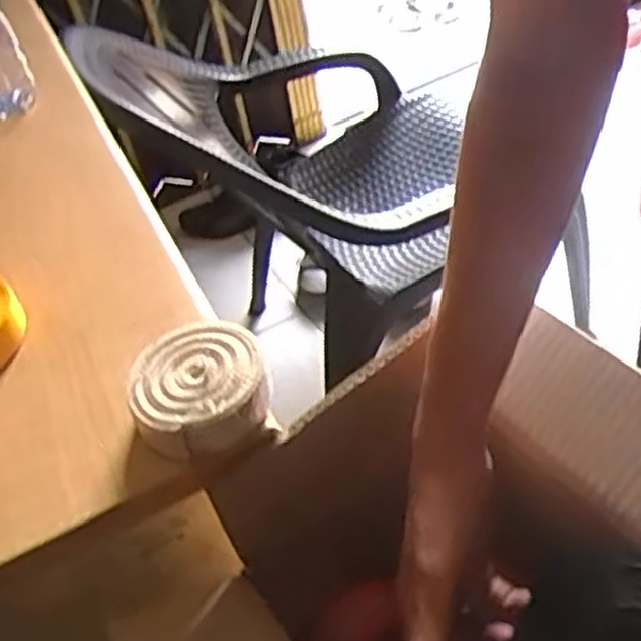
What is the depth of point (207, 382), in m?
0.43
